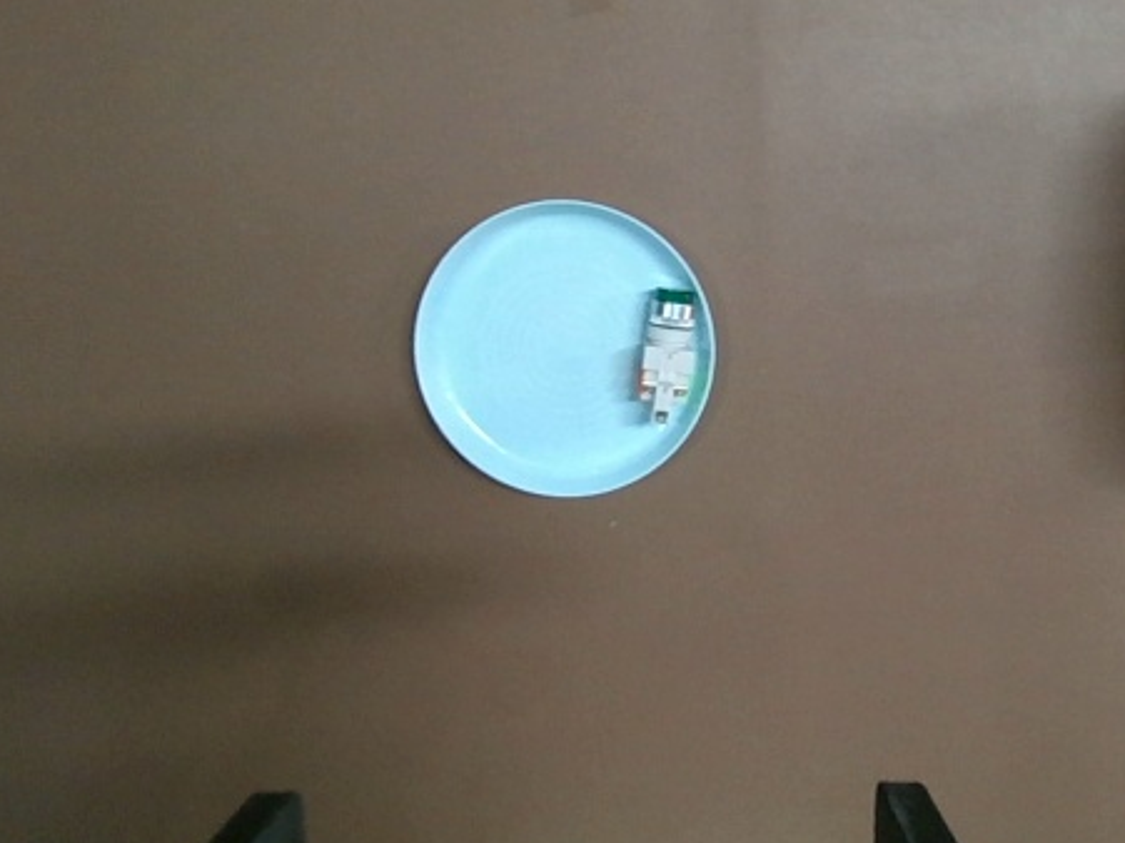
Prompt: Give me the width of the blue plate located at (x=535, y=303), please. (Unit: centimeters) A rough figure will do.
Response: 19

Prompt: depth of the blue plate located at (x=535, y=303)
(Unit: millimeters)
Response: 603

